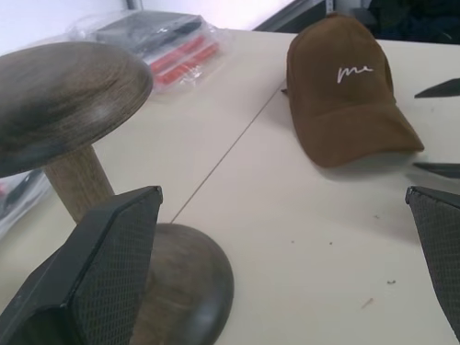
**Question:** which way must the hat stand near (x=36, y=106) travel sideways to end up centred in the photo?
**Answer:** Right.

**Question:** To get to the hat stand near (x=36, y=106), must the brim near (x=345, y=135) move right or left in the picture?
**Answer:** Left.

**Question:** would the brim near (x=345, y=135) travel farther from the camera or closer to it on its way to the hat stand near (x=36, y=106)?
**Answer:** Closer.

